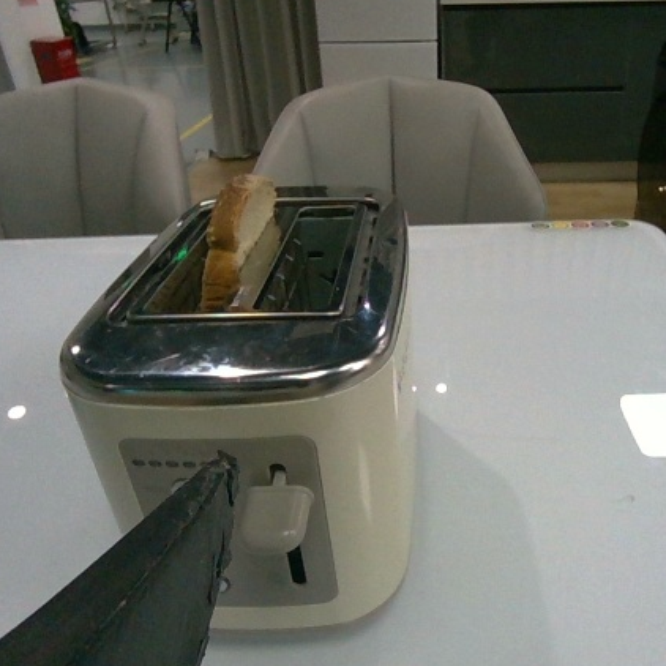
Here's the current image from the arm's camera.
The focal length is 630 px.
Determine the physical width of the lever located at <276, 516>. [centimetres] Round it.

3 cm

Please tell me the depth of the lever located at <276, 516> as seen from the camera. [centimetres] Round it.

25 cm

